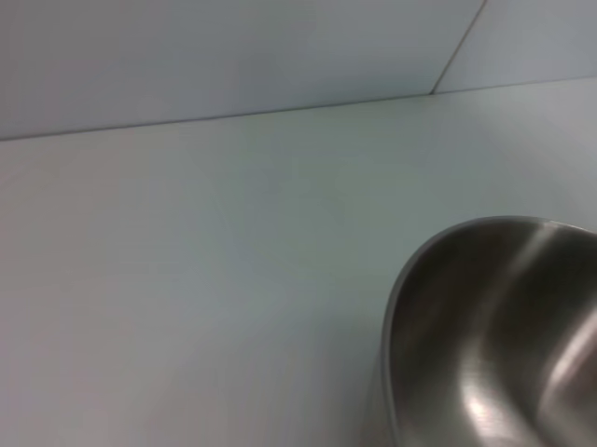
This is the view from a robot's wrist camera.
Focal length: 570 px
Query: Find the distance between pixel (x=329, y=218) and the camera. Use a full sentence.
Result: Relative to the camera, pixel (x=329, y=218) sits at a depth of 36.9 centimetres.
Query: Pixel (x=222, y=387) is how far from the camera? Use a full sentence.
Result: The depth of pixel (x=222, y=387) is 26.4 centimetres.
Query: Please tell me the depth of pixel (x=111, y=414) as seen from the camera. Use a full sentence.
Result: The camera's distance to pixel (x=111, y=414) comes out to 24.1 centimetres.
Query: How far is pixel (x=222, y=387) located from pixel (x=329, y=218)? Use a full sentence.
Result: A straight line from pixel (x=222, y=387) to pixel (x=329, y=218) would be 14.3 centimetres long.
